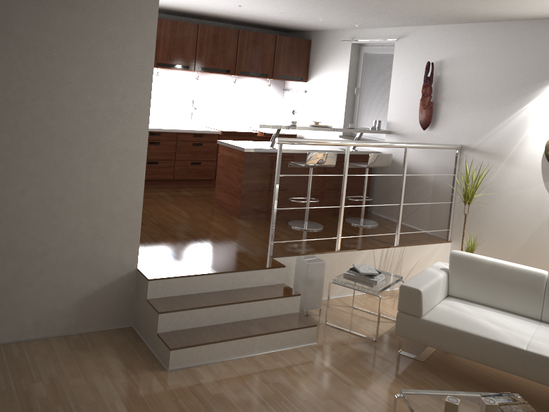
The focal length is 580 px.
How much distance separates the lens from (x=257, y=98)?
890cm

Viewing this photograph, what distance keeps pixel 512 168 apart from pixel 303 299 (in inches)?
96.5

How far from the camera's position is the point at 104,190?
4.30m

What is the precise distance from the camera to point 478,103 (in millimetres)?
6017

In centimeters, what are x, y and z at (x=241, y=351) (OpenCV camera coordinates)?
(-23, 102, 434)

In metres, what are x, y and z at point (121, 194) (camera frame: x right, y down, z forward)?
(-1.15, -0.09, 4.37)

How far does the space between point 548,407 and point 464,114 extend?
3.07 metres

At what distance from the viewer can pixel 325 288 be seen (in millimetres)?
5641

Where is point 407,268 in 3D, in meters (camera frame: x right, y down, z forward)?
(1.36, 0.63, 6.17)

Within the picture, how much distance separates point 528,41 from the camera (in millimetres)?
5478

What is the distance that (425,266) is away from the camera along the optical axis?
248 inches

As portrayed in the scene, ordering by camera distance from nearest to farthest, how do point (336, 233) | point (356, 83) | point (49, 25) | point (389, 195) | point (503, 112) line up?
point (49, 25) < point (503, 112) < point (336, 233) < point (389, 195) < point (356, 83)

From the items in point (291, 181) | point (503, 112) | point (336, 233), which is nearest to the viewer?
point (503, 112)

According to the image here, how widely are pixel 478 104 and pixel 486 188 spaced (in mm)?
873

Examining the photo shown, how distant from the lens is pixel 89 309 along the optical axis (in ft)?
14.6

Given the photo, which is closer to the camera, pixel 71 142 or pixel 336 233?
pixel 71 142

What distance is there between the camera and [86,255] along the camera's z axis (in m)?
4.35

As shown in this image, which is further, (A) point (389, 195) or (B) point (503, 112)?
(A) point (389, 195)

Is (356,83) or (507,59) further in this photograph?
(356,83)

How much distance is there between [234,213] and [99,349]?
261 centimetres

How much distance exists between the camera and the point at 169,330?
4.28m

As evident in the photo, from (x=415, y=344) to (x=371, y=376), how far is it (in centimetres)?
75

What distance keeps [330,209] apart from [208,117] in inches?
100
